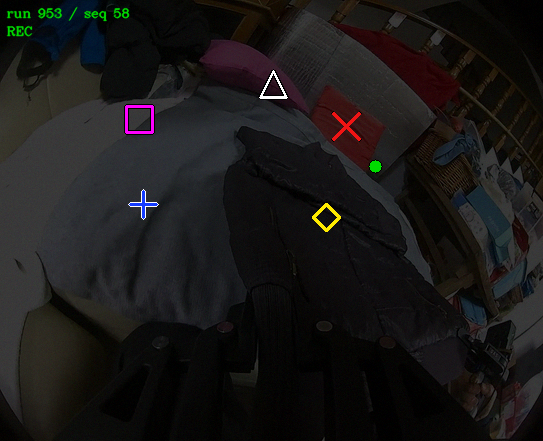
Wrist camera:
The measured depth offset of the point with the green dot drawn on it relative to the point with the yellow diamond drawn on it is 0.683 m.
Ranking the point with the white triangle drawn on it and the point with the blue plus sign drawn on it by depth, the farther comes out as the point with the white triangle drawn on it.
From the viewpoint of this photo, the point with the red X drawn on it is 0.838 m away.
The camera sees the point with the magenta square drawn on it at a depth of 0.307 m.
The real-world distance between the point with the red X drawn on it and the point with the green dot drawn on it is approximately 0.344 m.
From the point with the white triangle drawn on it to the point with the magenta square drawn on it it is 0.372 m.
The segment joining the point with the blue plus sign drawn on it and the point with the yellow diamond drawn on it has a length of 0.294 m.
